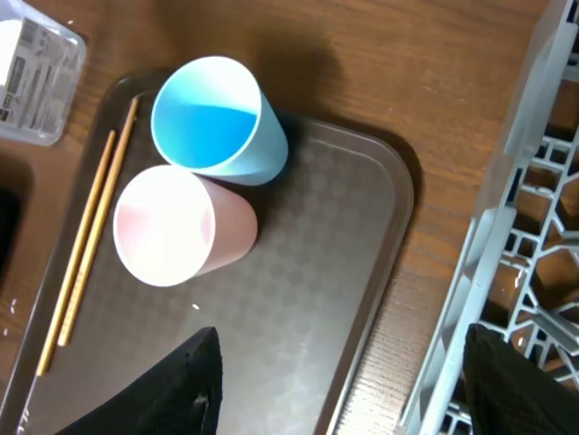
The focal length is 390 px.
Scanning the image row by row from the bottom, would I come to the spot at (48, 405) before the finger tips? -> yes
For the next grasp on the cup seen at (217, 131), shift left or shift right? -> left
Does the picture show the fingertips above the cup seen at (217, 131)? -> no
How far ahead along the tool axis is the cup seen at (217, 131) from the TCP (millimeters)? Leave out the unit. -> 233
